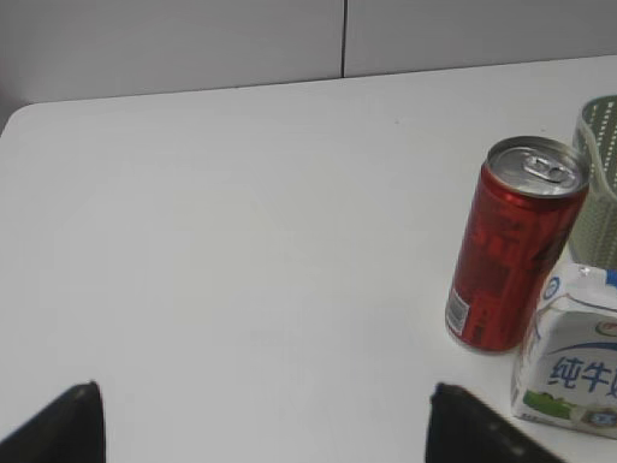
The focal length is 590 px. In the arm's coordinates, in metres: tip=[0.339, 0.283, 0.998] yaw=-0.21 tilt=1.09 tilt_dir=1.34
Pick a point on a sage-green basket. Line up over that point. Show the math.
Sage-green basket: at (601, 243)
Where the gripper would land: below the picture
Gap right in the picture ≈ 0.244 m
Gap up in the picture ≈ 0.234 m
Picture right, in the arm's axes = (cos(yaw), sin(yaw)) = (cos(-0.21), sin(-0.21)) = (0.978, -0.208)
Picture up, in the arm's axes = (-sin(yaw), cos(yaw)) = (0.208, 0.978)
Move = gap right × picture right + gap up × picture up = 0.244 × (0.978, -0.208) + 0.234 × (0.208, 0.978) = (0.287, 0.178) m
Target = tip + move = (0.339, 0.283) + (0.287, 0.178) = (0.626, 0.461) m
Distance to move = √(0.287² + 0.178²) = 0.338 m
Lined up already (within 0.02 m)? 0.338 ≥ 0.02, so no
